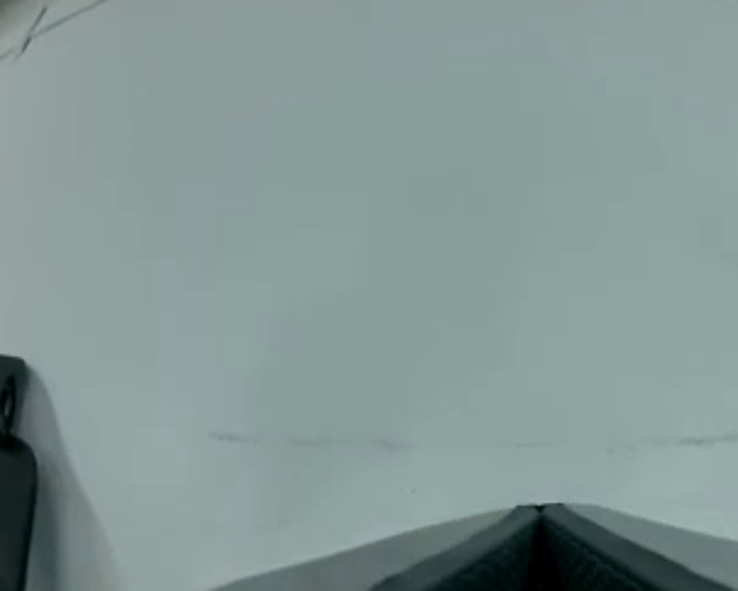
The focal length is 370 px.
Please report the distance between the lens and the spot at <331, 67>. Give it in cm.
67.4 centimeters.

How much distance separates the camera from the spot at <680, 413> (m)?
0.397 meters.

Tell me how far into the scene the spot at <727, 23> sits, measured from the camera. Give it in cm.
49.0 centimeters.

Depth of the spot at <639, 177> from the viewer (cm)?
48.7 centimeters.

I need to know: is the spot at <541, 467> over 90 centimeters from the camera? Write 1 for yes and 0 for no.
0

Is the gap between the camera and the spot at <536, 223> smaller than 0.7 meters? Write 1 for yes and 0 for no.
1

